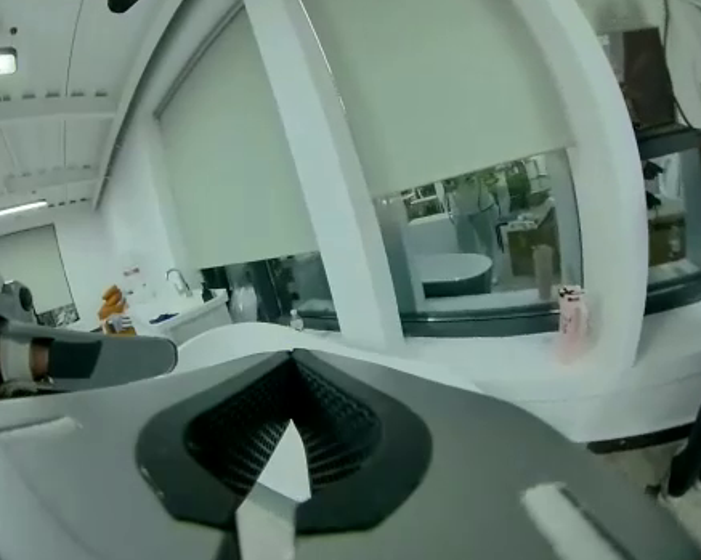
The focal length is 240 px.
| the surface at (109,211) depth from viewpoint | 257.2 cm |
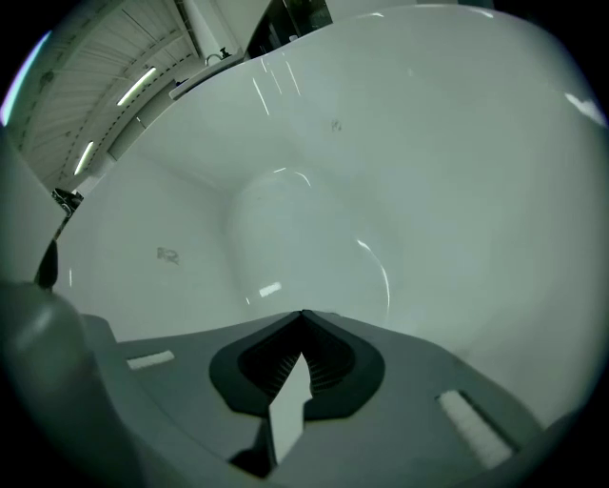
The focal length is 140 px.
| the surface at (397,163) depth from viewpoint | 20.1 cm |
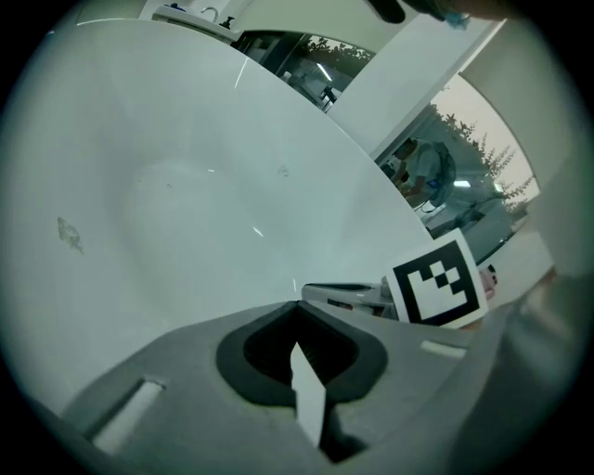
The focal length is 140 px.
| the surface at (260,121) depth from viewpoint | 41.3 cm |
